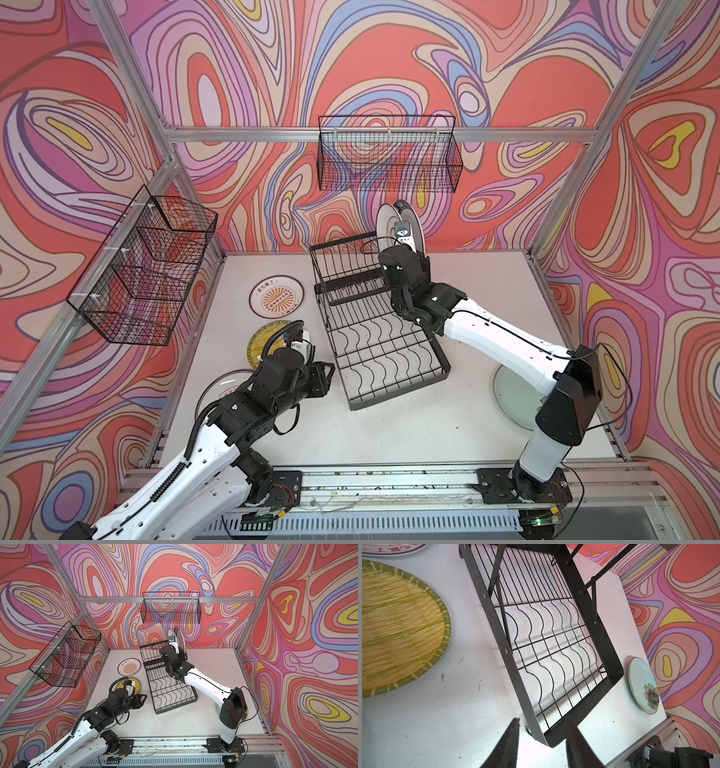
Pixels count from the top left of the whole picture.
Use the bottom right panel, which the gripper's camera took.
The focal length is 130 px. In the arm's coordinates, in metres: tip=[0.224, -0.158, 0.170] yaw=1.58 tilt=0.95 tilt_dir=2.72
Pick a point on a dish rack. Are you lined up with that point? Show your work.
Dish rack: pixel (612, 652)
Where the gripper would land if lowered straight down: (495, 714)
Error right in the image ≈ 0.279 m
Error up in the image ≈ 0.141 m
Image right, in the arm's axes = (cos(yaw), sin(yaw)) = (cos(1.58), sin(1.58)) = (-0.009, 1.000)
Image up, in the arm's axes = (-sin(yaw), cos(yaw)) = (-1.000, -0.009)
Move = error right × image right + error up × image up = 0.279 × (-0.009, 1.000) + 0.141 × (-1.000, -0.009) = (-0.144, 0.278) m
Target = tip + move = (0.224, -0.158) + (-0.144, 0.278) = (0.080, 0.120) m
Distance to move = √((-0.144)² + 0.278²) = 0.313 m
Lined up (within 0.02 m)? 0.313 ≥ 0.02, so no
